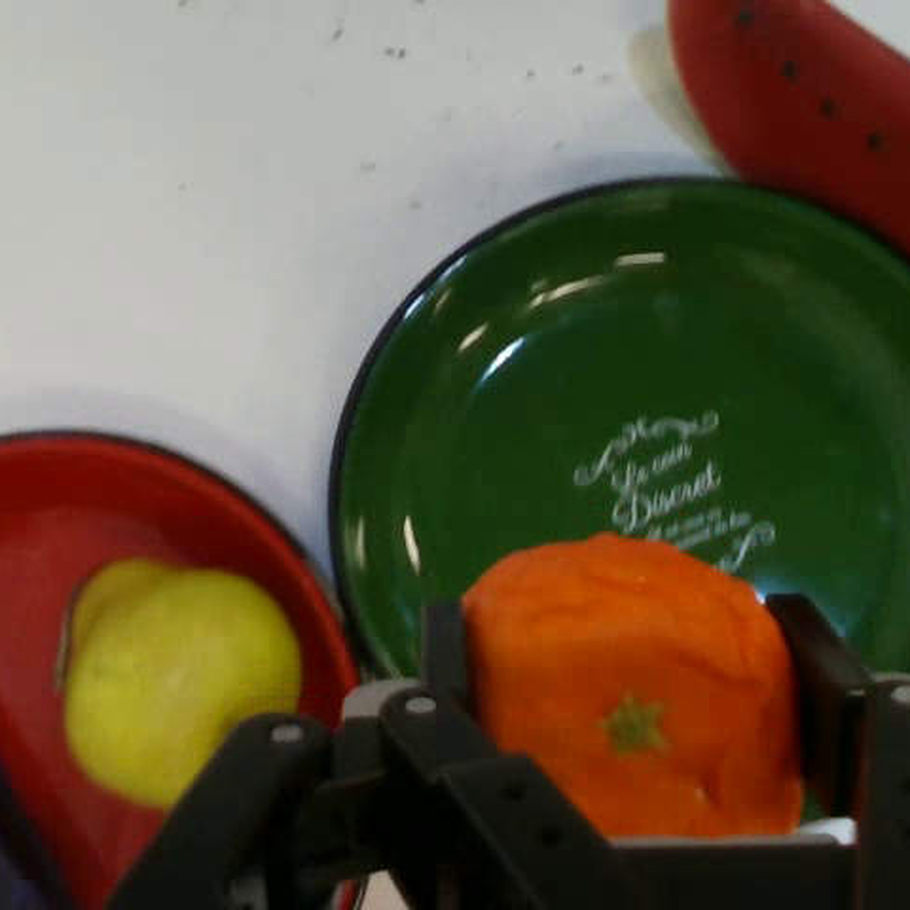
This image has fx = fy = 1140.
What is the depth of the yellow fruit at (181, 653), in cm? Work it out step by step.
Actual size ~ 7.7 cm
Endpoints: (67, 741), (264, 590)
Size in pixels = sqrt((264 - 67)**2 + (741 - 590)**2) = 248 px
Depth = focal length * actual size / size in pixels = 1140 * 7.7 / 248 = 35.4 cm
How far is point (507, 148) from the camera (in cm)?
44.0
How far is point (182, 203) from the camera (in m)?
0.461
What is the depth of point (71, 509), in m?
0.437
